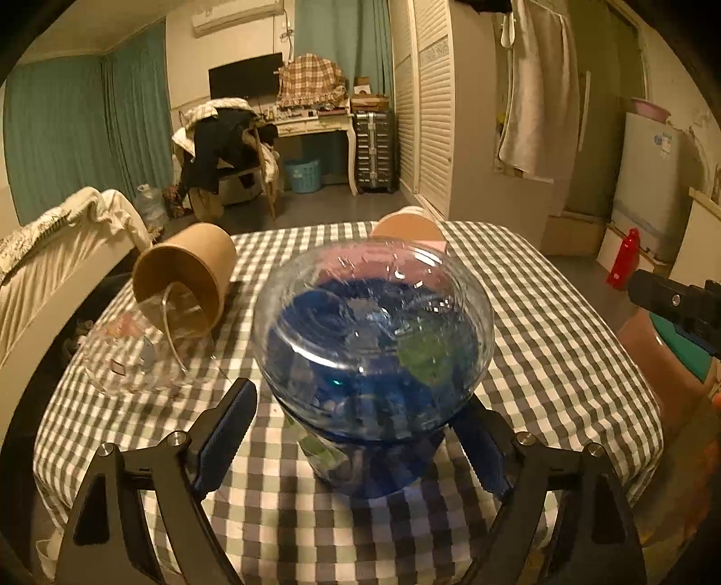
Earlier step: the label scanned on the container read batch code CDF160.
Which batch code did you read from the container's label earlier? CDF160
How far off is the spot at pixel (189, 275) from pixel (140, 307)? Around 67 millimeters.
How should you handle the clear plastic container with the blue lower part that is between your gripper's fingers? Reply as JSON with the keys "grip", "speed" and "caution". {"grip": "gentle but secure, from both sides", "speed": "slow", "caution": "avoid squeezing hard, as thin plastic may deform or slip"}
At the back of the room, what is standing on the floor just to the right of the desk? A dark suitcase
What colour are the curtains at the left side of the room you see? Teal green
